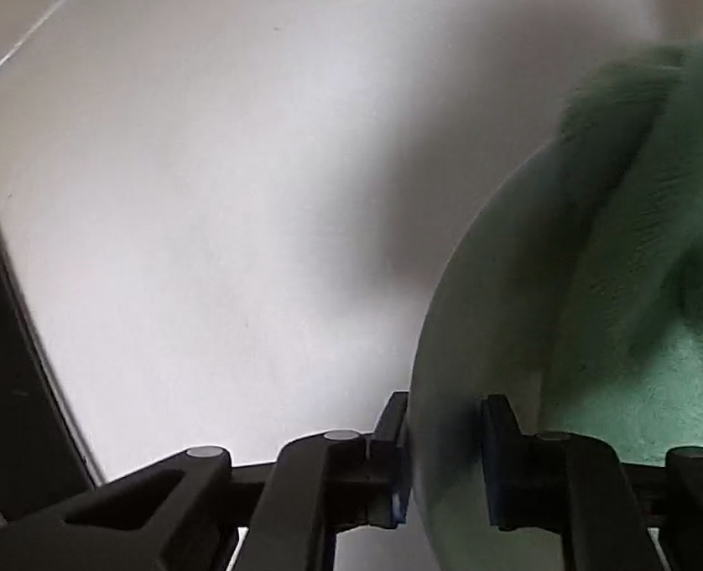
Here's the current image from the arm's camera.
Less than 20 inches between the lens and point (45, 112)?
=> Yes.
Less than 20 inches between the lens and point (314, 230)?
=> Yes.
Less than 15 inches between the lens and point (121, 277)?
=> Yes.
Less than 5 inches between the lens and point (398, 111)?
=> No.
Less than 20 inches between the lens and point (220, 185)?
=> Yes.
